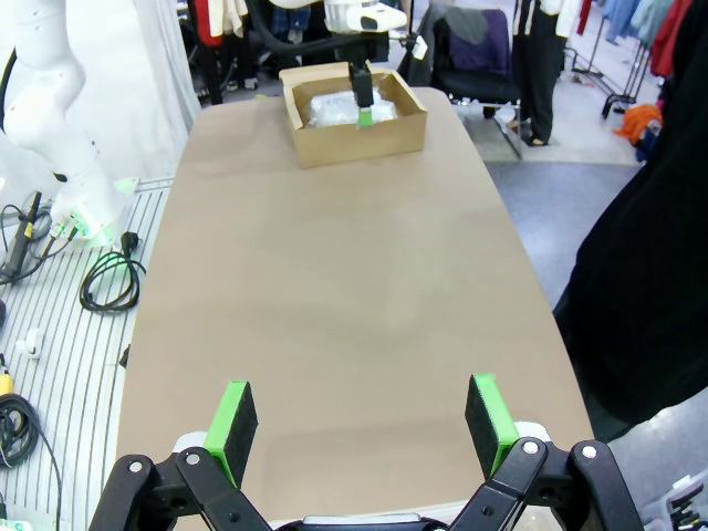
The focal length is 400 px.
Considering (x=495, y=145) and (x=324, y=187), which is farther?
(x=495, y=145)

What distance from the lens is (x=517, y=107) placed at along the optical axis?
7.871ft

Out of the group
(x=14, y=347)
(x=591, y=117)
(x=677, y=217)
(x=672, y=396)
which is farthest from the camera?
(x=591, y=117)

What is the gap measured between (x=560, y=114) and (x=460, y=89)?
1177 mm

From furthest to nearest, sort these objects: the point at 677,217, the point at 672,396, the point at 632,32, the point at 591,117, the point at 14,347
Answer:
the point at 591,117
the point at 632,32
the point at 14,347
the point at 672,396
the point at 677,217

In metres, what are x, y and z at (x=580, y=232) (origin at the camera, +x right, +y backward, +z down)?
(1.161, -1.848, -0.211)

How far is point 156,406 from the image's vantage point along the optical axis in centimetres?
45.1

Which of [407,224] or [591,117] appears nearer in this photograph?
[407,224]

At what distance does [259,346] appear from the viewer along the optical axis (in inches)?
19.86

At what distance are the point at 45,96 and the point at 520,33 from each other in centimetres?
224.5

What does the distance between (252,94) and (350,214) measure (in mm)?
2387

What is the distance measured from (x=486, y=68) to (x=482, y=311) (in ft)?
6.854

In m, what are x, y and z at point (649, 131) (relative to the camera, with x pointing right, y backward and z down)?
(2.064, -2.153, -0.998)

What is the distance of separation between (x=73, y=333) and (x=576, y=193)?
2.360 metres

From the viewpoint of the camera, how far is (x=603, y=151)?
2.309 meters

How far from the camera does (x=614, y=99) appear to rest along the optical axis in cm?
248.5

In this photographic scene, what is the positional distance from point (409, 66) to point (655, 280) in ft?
6.554

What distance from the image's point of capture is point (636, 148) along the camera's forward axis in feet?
7.650

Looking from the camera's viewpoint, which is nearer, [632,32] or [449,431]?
[449,431]

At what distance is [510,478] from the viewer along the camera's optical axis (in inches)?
3.21

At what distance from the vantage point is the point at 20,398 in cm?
54.4

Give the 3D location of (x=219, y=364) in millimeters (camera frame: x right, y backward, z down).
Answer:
(-173, -489, 116)

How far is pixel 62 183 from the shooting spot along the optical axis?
70.5cm
